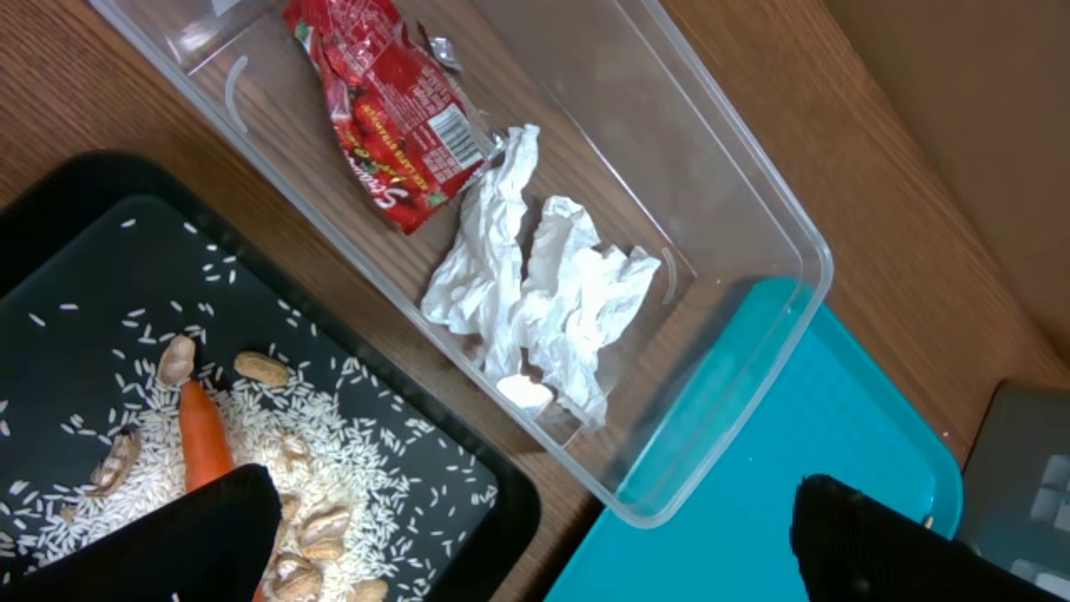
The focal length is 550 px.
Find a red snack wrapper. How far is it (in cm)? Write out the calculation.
Pixel: (395, 102)
Opposite edges: (335, 128), (432, 59)
Apparent span = sqrt((432 - 335)**2 + (128 - 59)**2) = 119 px
Real span ~ 6.2 cm
Distance = focal length * real span / apparent span = 550 * 6.2 / 119 = 28.7 cm
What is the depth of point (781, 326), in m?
0.30
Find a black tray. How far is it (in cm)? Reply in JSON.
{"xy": [109, 186], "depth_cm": 24.8}
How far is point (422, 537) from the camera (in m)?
0.30
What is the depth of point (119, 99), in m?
0.25
